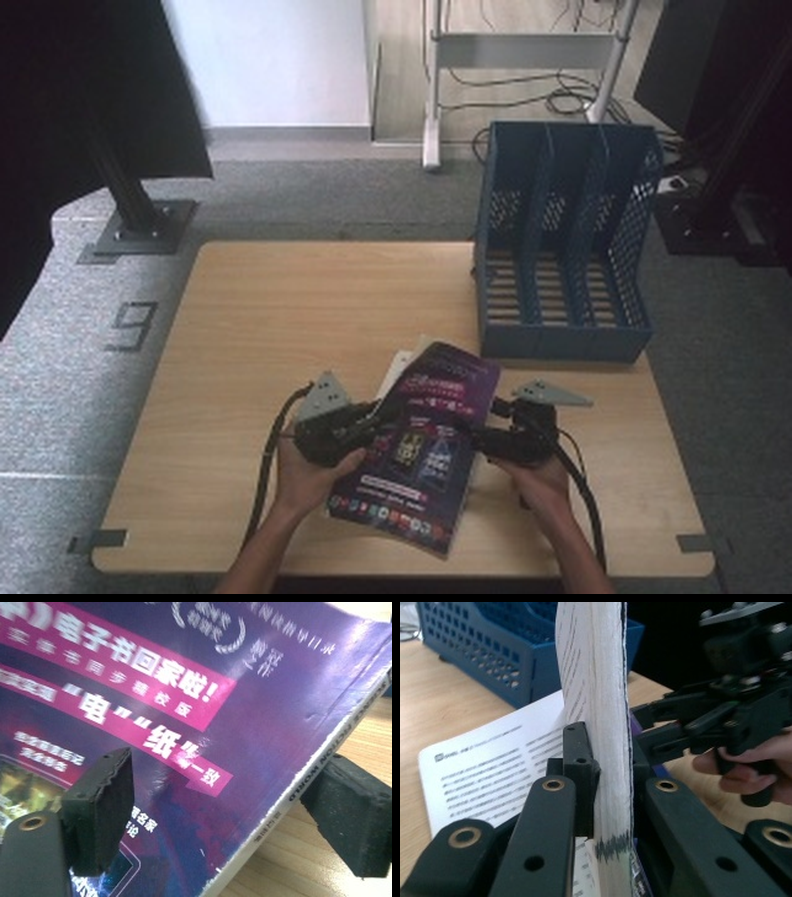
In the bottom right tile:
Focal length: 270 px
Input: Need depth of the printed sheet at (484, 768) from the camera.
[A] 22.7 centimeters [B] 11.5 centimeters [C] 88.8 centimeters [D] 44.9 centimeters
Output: A
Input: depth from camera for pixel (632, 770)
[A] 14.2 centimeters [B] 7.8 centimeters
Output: B
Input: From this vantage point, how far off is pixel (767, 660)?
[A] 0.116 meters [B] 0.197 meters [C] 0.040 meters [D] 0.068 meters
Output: B
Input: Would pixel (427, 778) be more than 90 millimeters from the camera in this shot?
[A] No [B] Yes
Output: B
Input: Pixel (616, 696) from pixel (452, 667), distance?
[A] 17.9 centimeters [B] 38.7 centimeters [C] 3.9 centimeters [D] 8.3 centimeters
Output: B
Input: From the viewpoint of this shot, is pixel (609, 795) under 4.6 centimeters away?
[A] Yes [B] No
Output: B
